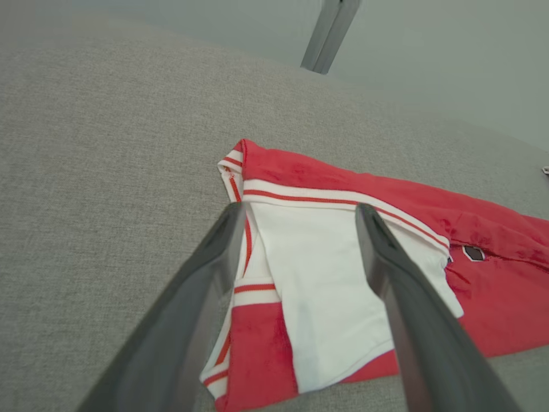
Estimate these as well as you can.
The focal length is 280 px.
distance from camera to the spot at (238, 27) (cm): 61.2
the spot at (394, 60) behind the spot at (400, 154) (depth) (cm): 36.7
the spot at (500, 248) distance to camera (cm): 24.8
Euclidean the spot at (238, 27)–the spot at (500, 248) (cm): 64.3
